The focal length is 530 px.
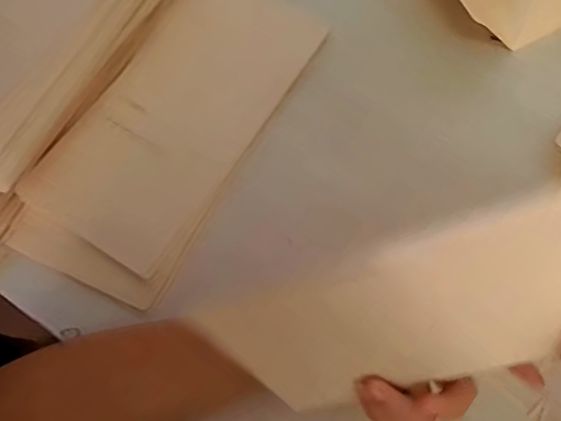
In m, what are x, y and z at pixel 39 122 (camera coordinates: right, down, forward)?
(-0.168, -0.064, 0.393)

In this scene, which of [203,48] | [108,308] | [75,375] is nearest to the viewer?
[75,375]

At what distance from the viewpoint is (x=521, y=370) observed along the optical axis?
30.8 centimetres

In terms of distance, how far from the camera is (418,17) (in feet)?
1.482

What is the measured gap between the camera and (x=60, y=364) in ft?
1.104

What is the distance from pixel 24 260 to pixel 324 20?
0.993ft

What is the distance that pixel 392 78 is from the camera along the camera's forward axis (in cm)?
44.2

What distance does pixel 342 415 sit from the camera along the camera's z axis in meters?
0.352

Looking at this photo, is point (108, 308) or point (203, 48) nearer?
point (108, 308)

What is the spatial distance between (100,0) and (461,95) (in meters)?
0.300

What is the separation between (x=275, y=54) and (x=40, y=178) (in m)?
0.208

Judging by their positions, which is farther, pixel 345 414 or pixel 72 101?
pixel 72 101

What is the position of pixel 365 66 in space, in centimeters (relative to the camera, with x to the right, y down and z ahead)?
(7.4, -12.5, 44.1)

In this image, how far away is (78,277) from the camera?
411 millimetres

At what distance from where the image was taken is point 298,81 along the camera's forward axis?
0.434 meters

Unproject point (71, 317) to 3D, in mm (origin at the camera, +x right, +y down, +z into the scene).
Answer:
(-145, 74, 405)

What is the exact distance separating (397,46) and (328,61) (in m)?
0.064

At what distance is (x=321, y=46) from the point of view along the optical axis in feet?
1.454

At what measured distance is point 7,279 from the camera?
42.2cm

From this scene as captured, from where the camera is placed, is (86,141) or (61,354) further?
(86,141)

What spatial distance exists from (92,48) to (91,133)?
0.070 metres

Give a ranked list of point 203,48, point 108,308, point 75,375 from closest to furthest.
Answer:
point 75,375, point 108,308, point 203,48

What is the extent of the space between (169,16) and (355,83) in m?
0.176
